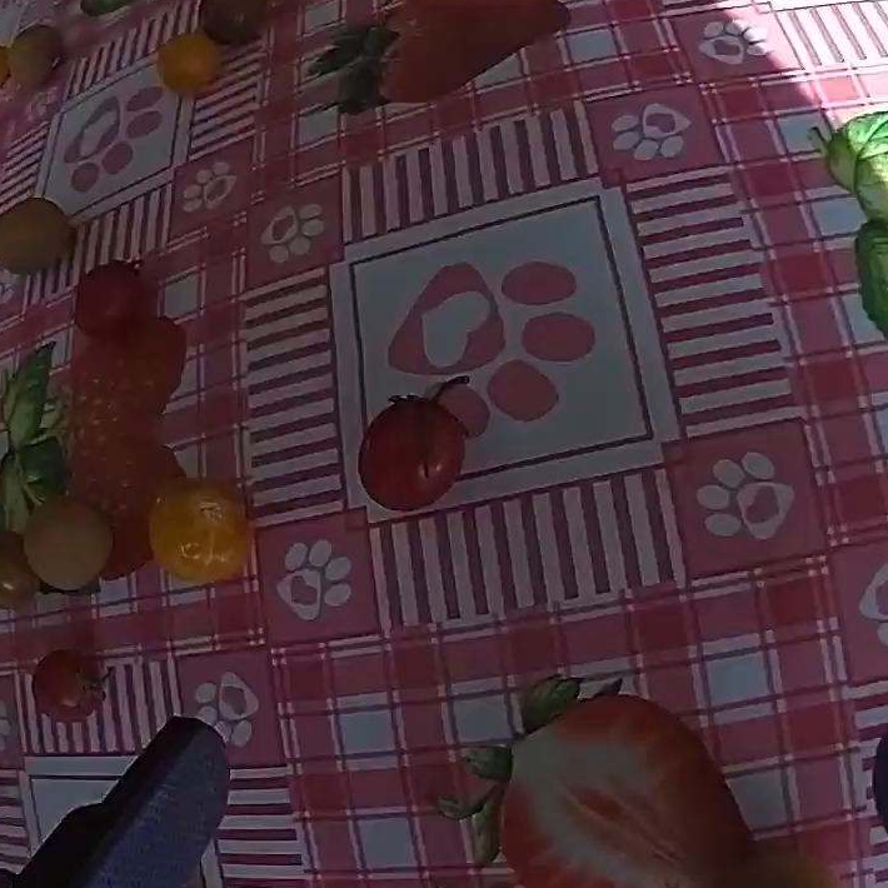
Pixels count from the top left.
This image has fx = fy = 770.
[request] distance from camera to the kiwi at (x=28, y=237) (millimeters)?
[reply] Depth: 196mm.
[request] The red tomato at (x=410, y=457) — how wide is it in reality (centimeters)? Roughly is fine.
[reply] 2cm, roughly.
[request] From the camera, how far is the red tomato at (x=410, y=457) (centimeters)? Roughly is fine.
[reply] Looks like 16cm.
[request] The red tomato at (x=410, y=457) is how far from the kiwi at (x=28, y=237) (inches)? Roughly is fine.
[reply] Estimated: 6in.
